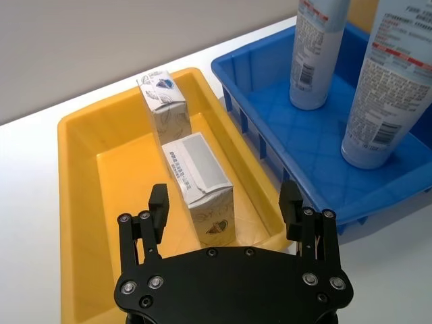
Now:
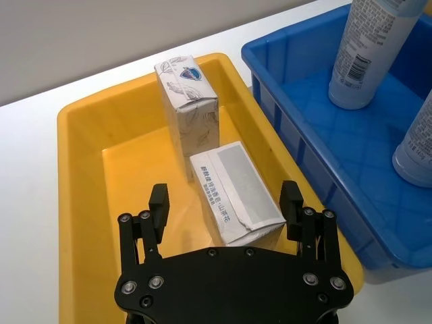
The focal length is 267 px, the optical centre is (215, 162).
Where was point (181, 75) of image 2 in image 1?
[157, 85]
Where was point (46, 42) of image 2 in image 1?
[46, 66]
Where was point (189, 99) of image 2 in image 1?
[162, 103]
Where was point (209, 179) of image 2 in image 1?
[176, 160]
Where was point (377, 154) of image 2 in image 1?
[329, 145]
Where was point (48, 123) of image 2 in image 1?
[49, 135]
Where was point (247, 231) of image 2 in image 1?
[203, 194]
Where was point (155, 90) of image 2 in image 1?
[139, 101]
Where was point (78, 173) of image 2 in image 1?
[75, 171]
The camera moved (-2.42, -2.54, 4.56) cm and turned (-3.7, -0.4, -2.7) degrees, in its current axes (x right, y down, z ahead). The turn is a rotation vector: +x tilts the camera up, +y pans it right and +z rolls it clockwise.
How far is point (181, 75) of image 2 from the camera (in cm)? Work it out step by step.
Same point in image 1: (157, 85)
Lens distortion: small
Corrected for the turn = (157, 85) rotated by (3.7, 0.4, 2.7) degrees = (162, 63)
Shift in x = 162 - 181 = -19 px
Pixels from centre = 162 - 215 = -53 px
Depth = (focal length * move right - pixels from centre * move ahead) / shift = (267 * (-2.42) - (-53) * 4.56) / (-19) = (-646.14 - (-241.68)) / (-19) = -404.46 / (-19) = 21.3 cm
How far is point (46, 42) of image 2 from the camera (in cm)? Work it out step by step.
Same point in image 1: (46, 66)
Lens distortion: small
Corrected for the turn = (46, 66) rotated by (3.7, 0.4, 2.7) degrees = (49, 38)
Shift in y = 38 - 42 = -4 px, too small to triangulate
Depth: about 33.3 cm
